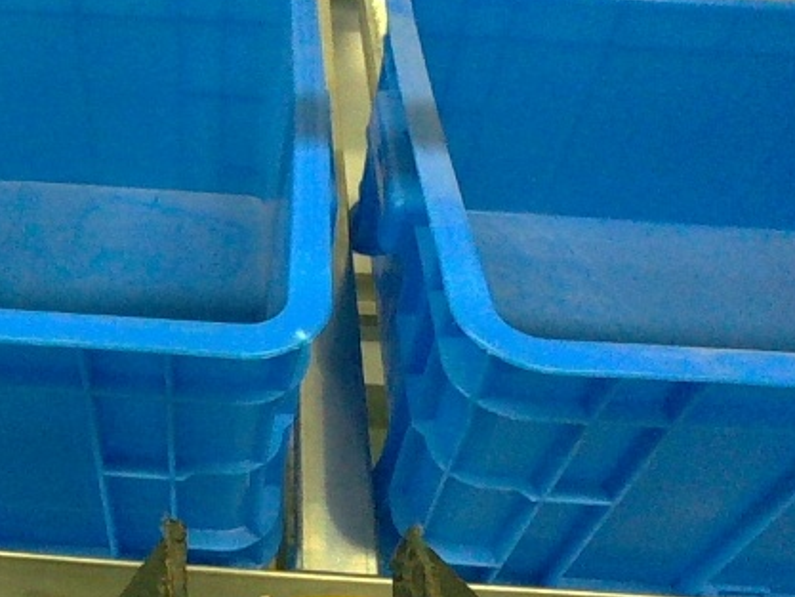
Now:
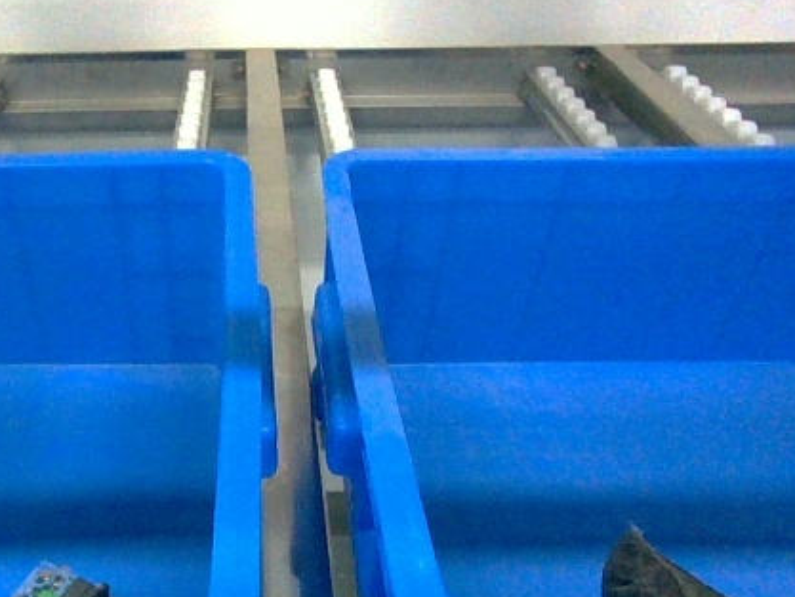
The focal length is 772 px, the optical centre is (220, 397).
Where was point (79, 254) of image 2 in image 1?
[138, 69]
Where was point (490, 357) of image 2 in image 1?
[522, 208]
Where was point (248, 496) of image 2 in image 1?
[320, 235]
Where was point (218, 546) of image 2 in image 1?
[294, 267]
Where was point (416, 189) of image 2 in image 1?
[472, 21]
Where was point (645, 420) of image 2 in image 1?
[663, 273]
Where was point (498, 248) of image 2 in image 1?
[544, 91]
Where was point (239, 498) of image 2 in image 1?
[311, 235]
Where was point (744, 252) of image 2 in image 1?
[781, 111]
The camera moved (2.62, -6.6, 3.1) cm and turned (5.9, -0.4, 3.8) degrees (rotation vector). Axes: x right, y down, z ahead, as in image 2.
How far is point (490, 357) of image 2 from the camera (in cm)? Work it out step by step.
In image 1: (522, 208)
Lens distortion: small
Corrected for the turn = (522, 208) rotated by (-5.9, 0.4, -3.8) degrees = (512, 271)
Parallax in y = 271 - 357 = -86 px
Pixels from centre = 271 - 397 = -126 px
Depth = (focal length * move down - pixels from centre * move ahead) / parallax = (772 * (-6.6) - (-126) * 3.1) / (-86) = (-5095.2 - (-390.6)) / (-86) = -4704.6 / (-86) = 54.7 cm
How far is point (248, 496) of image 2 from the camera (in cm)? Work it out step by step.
In image 1: (320, 235)
Lens distortion: small
Corrected for the turn = (320, 235) rotated by (-5.9, 0.4, -3.8) degrees = (316, 310)
Parallax in y = 310 - 496 = -186 px
Pixels from centre = 310 - 397 = -87 px
Depth = (focal length * move down - pixels from centre * move ahead) / parallax = (772 * (-6.6) - (-87) * 3.1) / (-186) = (-5095.2 - (-269.7)) / (-186) = -4825.5 / (-186) = 25.9 cm
